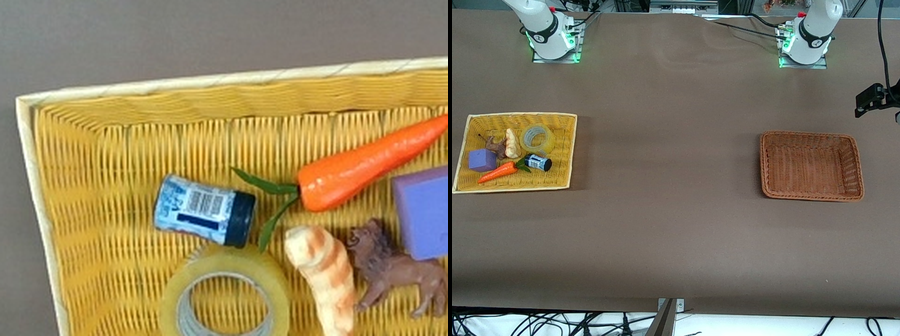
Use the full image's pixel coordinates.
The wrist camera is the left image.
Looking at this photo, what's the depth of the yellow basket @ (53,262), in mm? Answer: about 503 millimetres
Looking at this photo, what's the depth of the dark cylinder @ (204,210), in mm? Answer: about 504 millimetres
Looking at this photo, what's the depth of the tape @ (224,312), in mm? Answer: about 575 millimetres
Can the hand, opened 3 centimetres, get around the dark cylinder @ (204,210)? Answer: no
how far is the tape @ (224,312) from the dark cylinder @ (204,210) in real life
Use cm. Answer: about 11.5 centimetres
